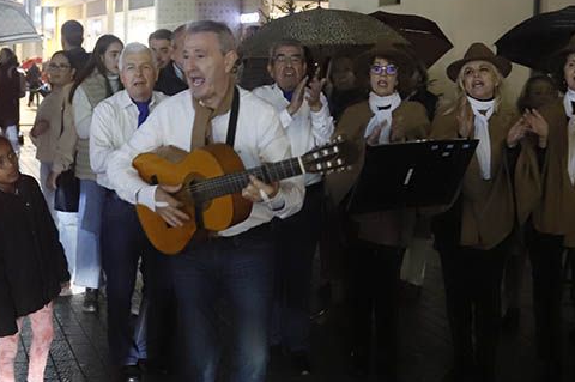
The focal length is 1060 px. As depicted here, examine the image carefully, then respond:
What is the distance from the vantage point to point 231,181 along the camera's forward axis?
4.45m

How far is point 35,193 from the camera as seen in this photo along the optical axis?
5.35m

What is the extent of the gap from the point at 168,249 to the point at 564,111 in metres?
2.82

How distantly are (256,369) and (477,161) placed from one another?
223 cm

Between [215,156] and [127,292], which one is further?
[127,292]

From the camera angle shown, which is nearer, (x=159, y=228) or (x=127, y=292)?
(x=159, y=228)

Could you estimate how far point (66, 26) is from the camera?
9105mm

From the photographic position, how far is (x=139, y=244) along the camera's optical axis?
6589mm

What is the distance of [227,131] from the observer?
4717 millimetres

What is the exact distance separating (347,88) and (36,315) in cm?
371

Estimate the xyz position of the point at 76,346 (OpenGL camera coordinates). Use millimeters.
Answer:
(-1409, -1044, -7011)

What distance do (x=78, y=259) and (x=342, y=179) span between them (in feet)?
8.49

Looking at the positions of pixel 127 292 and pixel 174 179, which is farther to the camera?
pixel 127 292

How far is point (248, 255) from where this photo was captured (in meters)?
4.84

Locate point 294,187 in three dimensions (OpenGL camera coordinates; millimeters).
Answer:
(24, 17, -4739)

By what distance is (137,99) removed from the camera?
20.1ft

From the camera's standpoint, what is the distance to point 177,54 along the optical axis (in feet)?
16.5

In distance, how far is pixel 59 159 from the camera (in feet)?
26.3

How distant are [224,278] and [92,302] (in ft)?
11.7

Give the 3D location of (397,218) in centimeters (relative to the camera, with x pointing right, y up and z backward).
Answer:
(63, -16, -639)

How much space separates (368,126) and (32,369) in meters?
2.70
